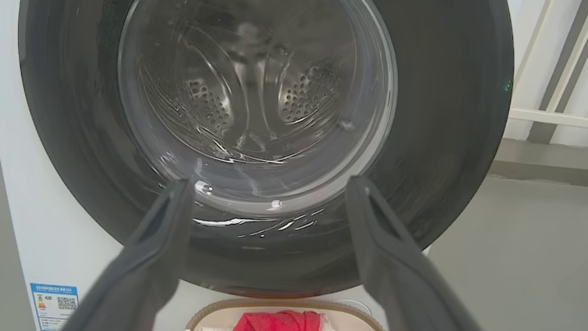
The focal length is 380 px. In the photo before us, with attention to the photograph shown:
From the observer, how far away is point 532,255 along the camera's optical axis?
40.78 inches

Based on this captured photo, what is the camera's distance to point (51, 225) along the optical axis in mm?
500

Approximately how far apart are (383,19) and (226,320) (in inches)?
17.36

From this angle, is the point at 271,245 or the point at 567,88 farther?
the point at 567,88

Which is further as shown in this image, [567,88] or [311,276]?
[567,88]

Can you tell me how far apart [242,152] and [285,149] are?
57 millimetres

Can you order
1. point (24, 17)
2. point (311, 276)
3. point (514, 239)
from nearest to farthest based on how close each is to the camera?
1. point (24, 17)
2. point (311, 276)
3. point (514, 239)

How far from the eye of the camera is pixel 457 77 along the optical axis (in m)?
0.368

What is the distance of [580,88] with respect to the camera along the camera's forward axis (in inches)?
57.36

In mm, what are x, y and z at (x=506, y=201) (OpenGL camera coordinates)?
(689, -115, -1292)

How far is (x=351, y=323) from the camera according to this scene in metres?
0.584

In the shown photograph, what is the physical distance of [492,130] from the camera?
36.4 centimetres

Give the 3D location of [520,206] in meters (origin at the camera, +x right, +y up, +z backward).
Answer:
(0.723, -0.128, -1.273)

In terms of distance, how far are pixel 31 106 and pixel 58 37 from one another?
0.292 ft

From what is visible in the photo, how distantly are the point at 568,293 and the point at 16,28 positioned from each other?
45.38 inches

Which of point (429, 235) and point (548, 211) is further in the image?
point (548, 211)

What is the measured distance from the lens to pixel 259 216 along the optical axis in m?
0.495

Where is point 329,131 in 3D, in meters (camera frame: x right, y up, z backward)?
(0.047, 0.043, -0.496)

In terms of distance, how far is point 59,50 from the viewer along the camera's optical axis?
36.6cm

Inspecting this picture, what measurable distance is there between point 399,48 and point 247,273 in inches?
12.41

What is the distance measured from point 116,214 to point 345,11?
36.0cm

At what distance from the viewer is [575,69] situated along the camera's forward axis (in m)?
1.433

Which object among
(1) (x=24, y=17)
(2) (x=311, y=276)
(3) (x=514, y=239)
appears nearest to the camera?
(1) (x=24, y=17)
